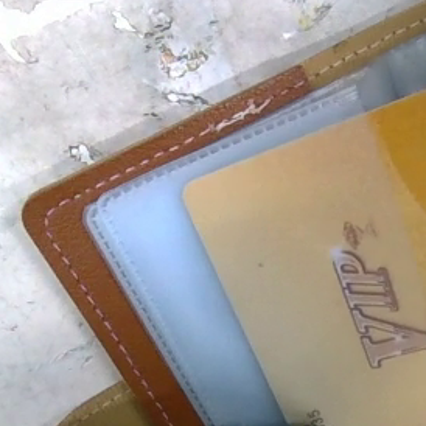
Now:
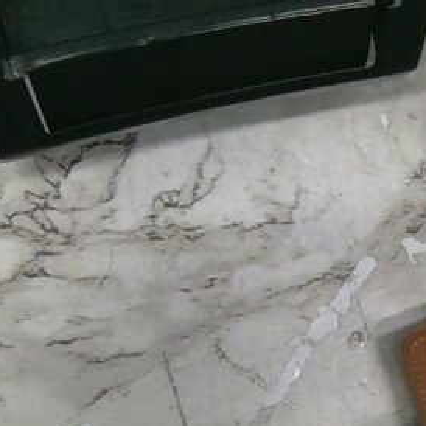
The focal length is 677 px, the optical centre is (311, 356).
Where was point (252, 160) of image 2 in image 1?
out of view
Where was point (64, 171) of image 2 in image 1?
out of view
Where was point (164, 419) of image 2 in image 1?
out of view
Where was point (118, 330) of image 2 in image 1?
out of view
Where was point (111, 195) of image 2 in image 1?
out of view
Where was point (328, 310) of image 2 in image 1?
out of view
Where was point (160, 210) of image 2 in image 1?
out of view
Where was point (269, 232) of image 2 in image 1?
out of view
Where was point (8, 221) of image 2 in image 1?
out of view
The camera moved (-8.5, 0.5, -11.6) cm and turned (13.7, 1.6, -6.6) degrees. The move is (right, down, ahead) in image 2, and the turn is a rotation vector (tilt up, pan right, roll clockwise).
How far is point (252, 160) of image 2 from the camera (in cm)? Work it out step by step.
Same point in image 1: out of view, so can't triangulate
Estimated depth ≈ 21.7 cm
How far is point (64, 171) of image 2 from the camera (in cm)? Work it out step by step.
Same point in image 1: out of view, so can't triangulate
Estimated depth ≈ 20.2 cm
